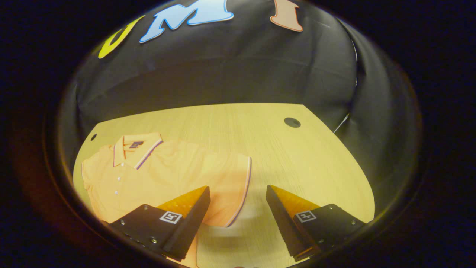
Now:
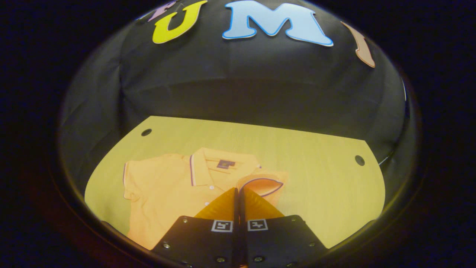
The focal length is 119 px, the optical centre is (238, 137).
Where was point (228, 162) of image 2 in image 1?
[138, 142]
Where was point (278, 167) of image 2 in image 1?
[175, 139]
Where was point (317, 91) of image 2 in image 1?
[221, 62]
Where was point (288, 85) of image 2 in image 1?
[190, 64]
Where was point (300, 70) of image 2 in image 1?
[200, 48]
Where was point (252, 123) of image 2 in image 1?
[168, 108]
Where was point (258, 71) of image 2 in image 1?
[164, 60]
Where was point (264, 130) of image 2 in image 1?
[176, 111]
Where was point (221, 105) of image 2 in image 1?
[141, 98]
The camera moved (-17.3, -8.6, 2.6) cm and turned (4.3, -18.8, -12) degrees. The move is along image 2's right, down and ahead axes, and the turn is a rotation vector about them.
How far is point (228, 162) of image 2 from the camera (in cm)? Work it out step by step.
Same point in image 1: (138, 142)
Lens distortion: too large to triangulate
Estimated depth ≈ 31.2 cm
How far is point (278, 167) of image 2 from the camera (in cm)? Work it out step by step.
Same point in image 1: (175, 139)
Lens distortion: too large to triangulate
Estimated depth ≈ 29.7 cm
